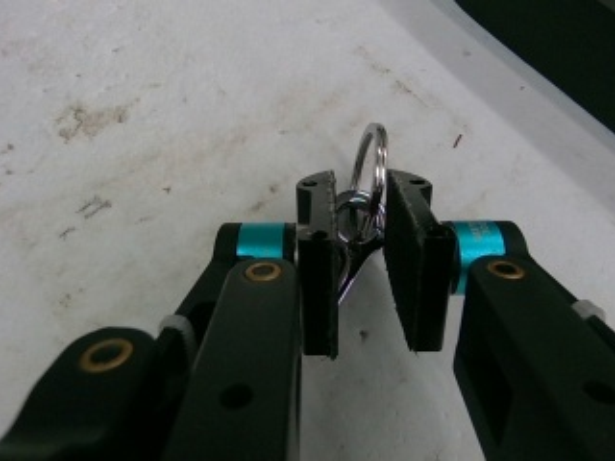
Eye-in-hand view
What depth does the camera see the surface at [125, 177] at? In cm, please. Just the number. 12.2
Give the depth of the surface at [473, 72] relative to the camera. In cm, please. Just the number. 13.5
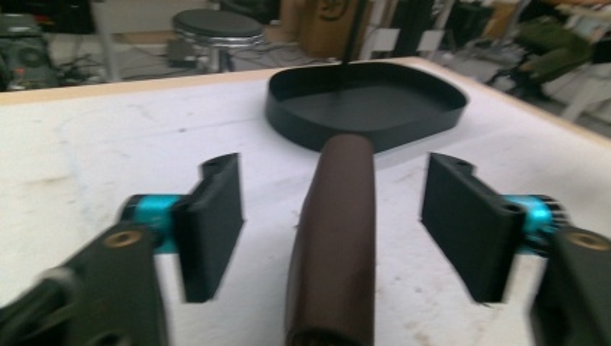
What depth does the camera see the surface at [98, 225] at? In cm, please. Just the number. 19.2
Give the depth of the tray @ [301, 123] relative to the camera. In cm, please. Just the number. 29.2
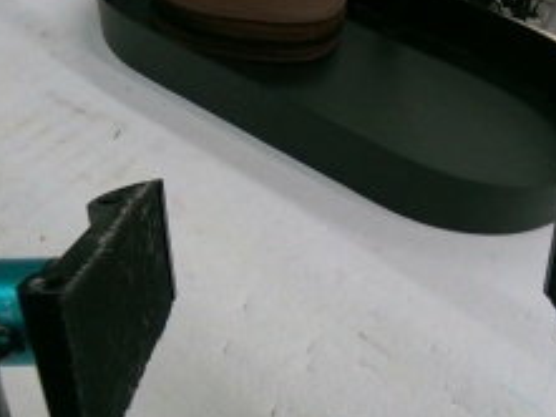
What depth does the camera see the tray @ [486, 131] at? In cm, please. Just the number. 28.5
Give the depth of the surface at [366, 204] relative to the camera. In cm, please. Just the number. 24.1
